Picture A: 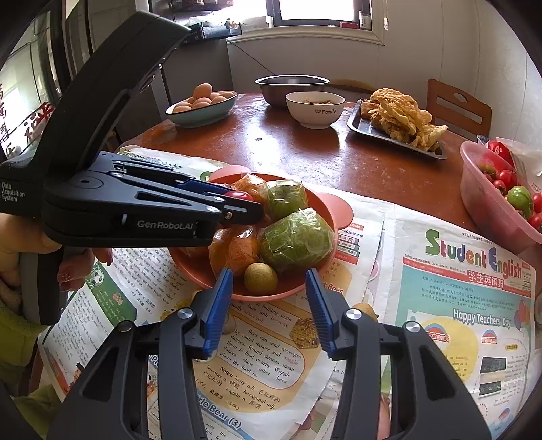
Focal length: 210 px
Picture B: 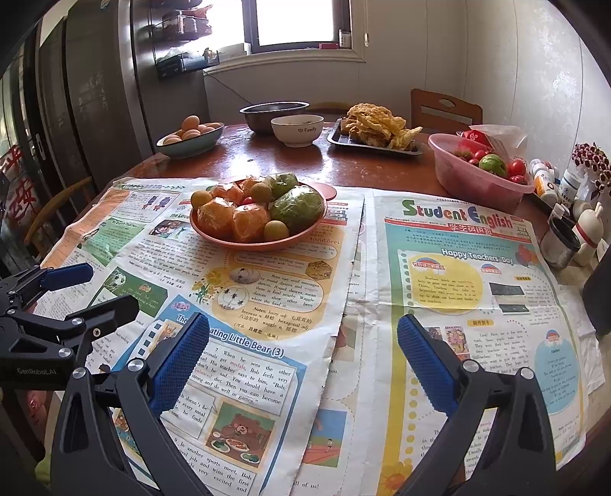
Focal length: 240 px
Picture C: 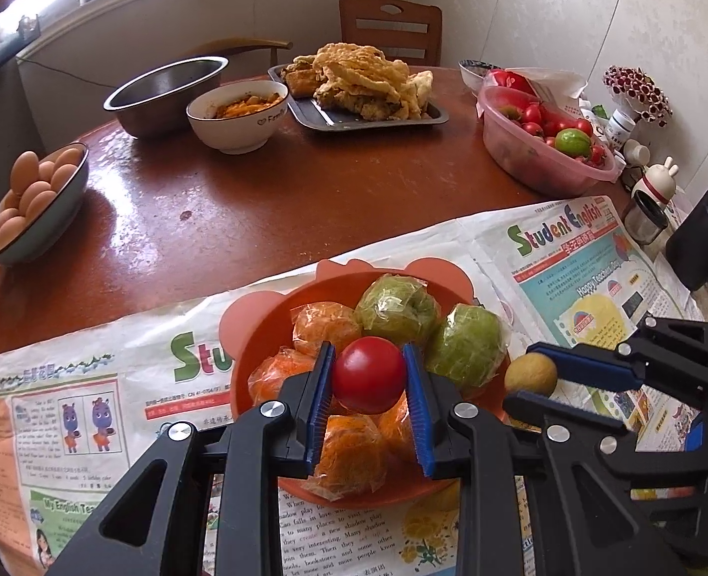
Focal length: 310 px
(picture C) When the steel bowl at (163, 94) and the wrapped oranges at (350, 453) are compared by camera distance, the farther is the steel bowl.
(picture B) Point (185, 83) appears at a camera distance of eighty-four centimetres.
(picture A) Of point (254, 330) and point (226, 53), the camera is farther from point (226, 53).
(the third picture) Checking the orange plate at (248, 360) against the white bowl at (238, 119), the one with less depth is the orange plate.
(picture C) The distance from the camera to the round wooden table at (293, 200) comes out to twenty-six centimetres.
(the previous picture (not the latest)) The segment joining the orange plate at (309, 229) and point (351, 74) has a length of one hundred twenty-two centimetres.
